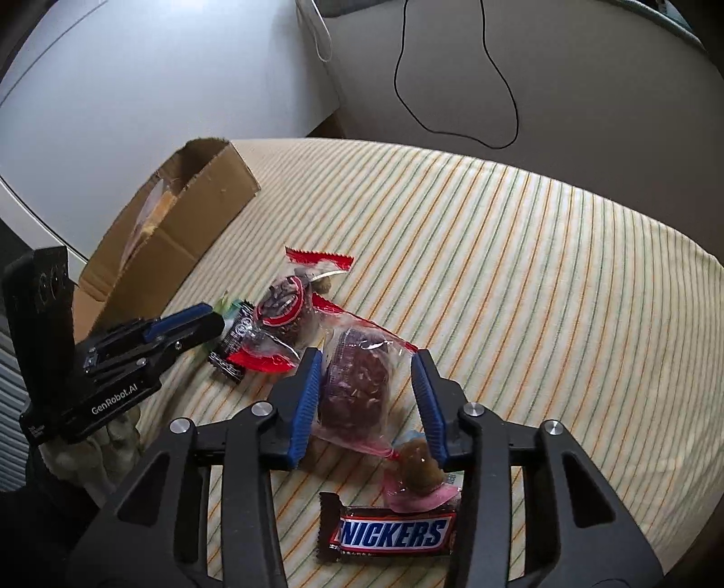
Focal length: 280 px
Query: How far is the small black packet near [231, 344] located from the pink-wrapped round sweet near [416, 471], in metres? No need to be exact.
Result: 0.13 m
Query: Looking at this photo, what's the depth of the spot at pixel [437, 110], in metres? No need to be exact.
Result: 0.44 m
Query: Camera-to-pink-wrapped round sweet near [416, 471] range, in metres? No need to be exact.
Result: 0.10 m
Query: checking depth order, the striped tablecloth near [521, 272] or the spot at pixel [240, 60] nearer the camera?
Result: the striped tablecloth near [521, 272]
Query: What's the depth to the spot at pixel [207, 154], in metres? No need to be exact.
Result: 0.28 m
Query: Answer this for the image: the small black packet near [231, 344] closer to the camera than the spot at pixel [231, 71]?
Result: yes
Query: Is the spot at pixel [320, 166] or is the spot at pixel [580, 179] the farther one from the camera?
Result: the spot at pixel [580, 179]
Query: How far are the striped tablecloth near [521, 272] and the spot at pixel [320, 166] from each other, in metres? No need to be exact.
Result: 0.20 m
